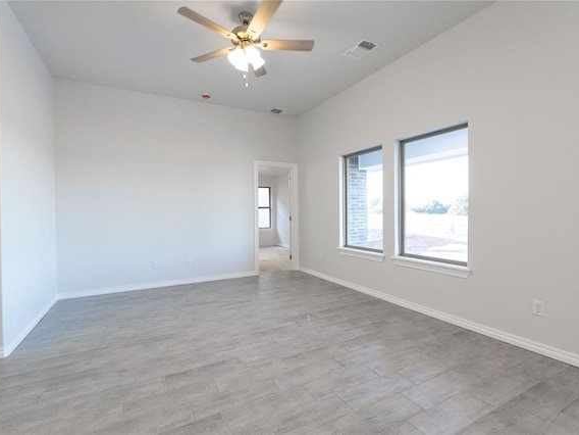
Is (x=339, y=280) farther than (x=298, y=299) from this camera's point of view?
Yes

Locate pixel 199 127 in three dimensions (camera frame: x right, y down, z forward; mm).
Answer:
(-1579, -1567, 4790)

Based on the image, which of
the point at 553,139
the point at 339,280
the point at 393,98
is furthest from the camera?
the point at 339,280

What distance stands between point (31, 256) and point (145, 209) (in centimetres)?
164

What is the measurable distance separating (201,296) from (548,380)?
3630mm

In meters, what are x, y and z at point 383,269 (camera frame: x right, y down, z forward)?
(1.28, 0.70, 3.86)

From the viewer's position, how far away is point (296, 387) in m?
1.91

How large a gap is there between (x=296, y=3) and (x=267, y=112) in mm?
2903

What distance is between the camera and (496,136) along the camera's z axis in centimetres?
267

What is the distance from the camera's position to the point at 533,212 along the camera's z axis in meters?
2.45

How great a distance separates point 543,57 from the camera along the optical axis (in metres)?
2.36

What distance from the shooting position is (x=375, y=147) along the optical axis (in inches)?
160

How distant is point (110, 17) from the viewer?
8.62 feet

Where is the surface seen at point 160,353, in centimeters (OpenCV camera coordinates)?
(-112, 117, 236)

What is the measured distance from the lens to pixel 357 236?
4609 millimetres

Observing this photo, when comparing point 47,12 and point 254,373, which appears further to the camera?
point 47,12

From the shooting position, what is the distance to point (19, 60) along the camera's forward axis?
8.79 feet

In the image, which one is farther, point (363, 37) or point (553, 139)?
point (363, 37)

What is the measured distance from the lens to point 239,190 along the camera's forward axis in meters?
5.18

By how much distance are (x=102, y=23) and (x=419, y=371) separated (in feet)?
13.8

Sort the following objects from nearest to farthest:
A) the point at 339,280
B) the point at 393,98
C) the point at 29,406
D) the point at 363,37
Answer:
the point at 29,406 → the point at 363,37 → the point at 393,98 → the point at 339,280

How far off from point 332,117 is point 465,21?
217 cm

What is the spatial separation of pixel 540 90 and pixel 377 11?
5.11 ft
